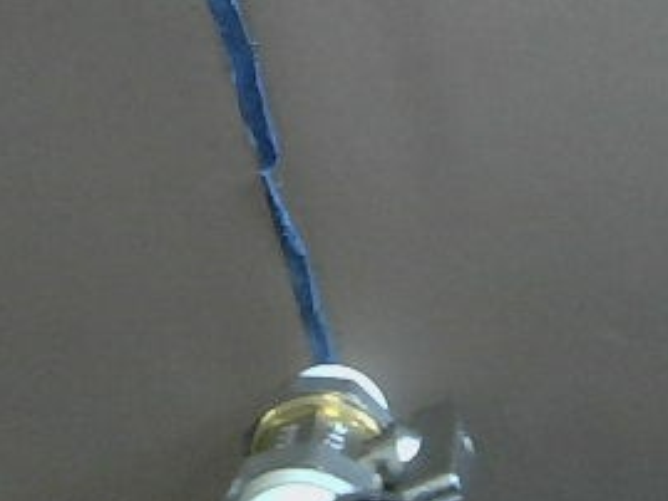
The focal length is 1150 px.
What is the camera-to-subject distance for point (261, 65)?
0.32 metres

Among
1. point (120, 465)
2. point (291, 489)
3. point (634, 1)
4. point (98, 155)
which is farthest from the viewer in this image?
point (120, 465)

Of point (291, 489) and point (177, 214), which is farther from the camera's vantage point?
point (177, 214)

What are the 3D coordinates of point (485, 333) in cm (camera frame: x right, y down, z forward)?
(4.2, 2.3, 33.0)

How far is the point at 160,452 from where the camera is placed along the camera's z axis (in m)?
0.35

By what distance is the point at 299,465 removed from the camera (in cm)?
26.4

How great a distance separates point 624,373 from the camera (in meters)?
0.33

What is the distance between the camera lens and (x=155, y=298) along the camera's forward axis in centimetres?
33.8

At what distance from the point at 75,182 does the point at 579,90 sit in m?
0.14

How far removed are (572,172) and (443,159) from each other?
0.115 feet

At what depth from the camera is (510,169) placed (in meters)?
0.32

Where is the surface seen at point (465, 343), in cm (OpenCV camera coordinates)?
(3.7, 2.6, 33.1)

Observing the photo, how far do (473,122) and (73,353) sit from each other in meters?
0.14

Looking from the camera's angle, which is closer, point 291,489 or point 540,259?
point 291,489

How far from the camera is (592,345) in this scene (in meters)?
0.33

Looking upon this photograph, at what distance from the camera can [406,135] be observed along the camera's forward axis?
0.32 m

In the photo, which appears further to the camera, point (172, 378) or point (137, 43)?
point (172, 378)

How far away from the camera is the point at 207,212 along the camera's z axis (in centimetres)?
33.0

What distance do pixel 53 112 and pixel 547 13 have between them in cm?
14.3

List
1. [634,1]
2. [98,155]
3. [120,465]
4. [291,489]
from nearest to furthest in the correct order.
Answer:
[291,489], [634,1], [98,155], [120,465]

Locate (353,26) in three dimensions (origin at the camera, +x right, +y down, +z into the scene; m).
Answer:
(0.006, -0.062, 0.313)

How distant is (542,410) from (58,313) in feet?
0.47
